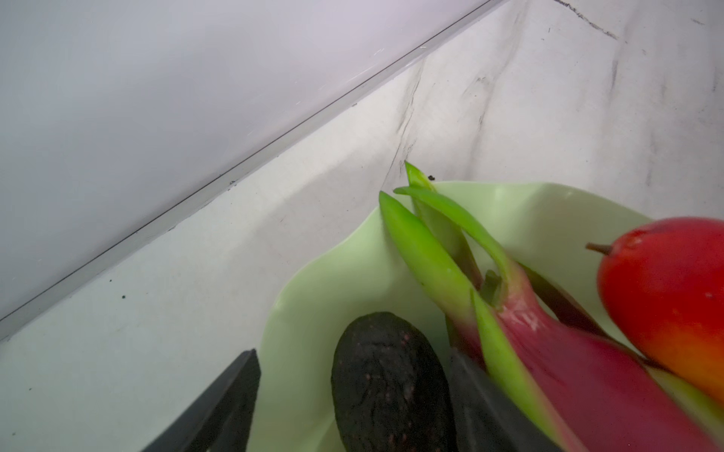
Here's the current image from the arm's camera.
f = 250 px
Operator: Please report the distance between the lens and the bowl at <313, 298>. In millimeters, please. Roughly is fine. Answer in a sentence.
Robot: The estimated depth of the bowl at <313, 298> from the camera is 116 millimetres.
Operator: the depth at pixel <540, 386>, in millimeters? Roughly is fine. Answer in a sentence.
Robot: From the look of it, pixel <540, 386> is 78 millimetres from the camera.
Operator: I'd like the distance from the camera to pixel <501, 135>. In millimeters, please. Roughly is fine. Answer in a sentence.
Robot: The camera is separated from pixel <501, 135> by 200 millimetres.
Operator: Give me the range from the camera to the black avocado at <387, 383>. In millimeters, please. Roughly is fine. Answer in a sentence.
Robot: Relative to the camera, the black avocado at <387, 383> sits at a depth of 98 millimetres.
